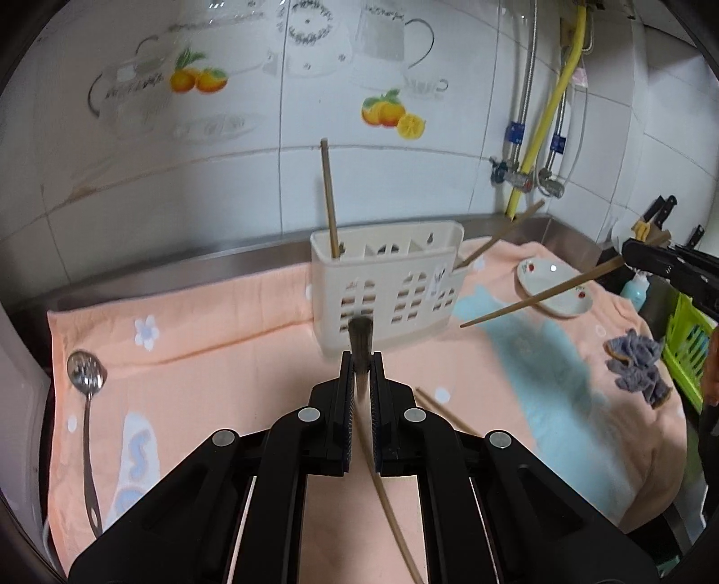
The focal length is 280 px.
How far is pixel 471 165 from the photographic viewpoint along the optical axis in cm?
40.8

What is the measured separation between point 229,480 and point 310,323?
32.4 centimetres

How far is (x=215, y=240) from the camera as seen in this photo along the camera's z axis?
306mm

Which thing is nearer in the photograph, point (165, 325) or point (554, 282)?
point (165, 325)

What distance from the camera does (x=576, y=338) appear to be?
0.382 metres

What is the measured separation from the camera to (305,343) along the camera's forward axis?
34.7 cm

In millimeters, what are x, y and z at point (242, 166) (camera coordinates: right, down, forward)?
(-136, -141, 270)

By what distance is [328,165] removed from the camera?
1.027 feet

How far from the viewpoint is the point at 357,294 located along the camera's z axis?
27.6 cm

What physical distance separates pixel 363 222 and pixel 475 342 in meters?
0.238

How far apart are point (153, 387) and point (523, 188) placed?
2.039ft

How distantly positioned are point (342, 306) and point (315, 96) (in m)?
0.240

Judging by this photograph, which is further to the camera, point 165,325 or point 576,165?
point 576,165

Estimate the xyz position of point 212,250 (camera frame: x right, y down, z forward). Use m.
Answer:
(-0.180, -0.048, 0.295)

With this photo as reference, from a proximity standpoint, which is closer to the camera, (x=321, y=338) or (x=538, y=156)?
(x=321, y=338)

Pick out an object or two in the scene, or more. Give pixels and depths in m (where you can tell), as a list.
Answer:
- cream utensil holder (391, 288): 0.285 m
- grey rag (638, 364)
- small white dish (549, 276): 0.514 m
- peach towel (225, 315): 0.311 m
- slotted spoon (88, 404)

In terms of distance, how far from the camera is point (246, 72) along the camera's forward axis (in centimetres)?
20.4

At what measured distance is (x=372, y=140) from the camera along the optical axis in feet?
1.044
